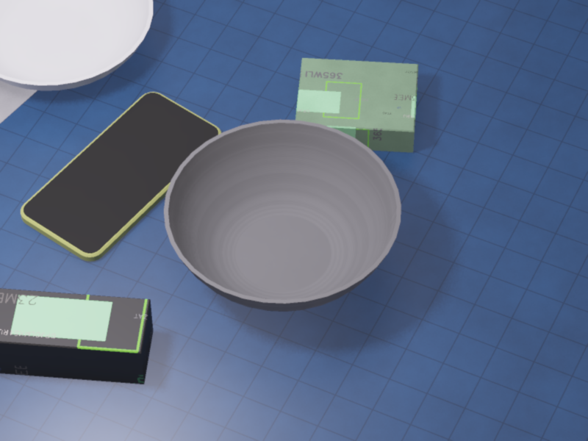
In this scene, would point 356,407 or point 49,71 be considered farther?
point 49,71

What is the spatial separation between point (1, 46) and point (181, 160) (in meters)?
0.186

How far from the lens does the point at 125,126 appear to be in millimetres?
1656

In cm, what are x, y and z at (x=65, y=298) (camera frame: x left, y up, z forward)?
(15.7, -5.4, 151.8)

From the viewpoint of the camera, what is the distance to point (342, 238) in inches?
62.62

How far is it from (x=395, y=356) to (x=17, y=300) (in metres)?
0.263

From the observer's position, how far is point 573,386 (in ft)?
4.974

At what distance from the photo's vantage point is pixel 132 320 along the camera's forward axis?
4.941 ft

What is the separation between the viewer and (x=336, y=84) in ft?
5.442

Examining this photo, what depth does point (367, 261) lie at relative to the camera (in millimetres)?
1554

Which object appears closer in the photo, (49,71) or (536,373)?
(536,373)

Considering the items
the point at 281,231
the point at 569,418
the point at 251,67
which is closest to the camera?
the point at 569,418

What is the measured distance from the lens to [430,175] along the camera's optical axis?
163.5cm

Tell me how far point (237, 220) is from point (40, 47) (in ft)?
0.763

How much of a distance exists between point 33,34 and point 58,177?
0.495 feet

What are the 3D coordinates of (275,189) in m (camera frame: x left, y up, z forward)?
(0.013, 0.023, 1.612)

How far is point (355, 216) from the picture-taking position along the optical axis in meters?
1.590
